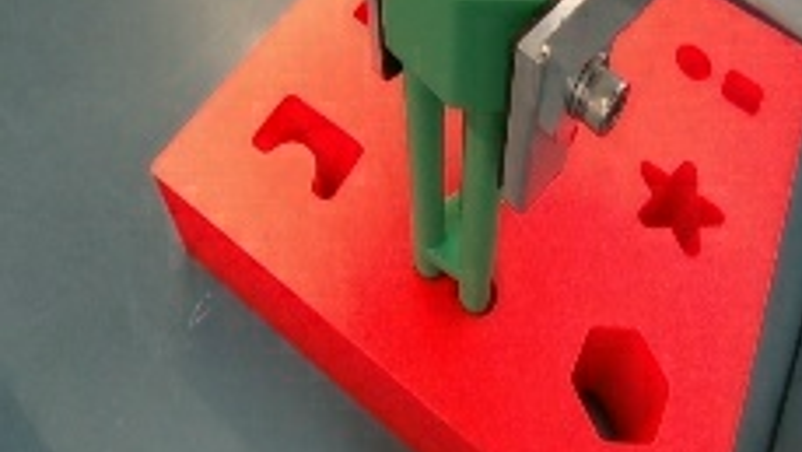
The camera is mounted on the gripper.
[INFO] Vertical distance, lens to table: 0.234 m
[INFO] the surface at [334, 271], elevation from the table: 0.050 m
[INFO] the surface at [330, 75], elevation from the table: 0.049 m
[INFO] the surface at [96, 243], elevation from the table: 0.000 m
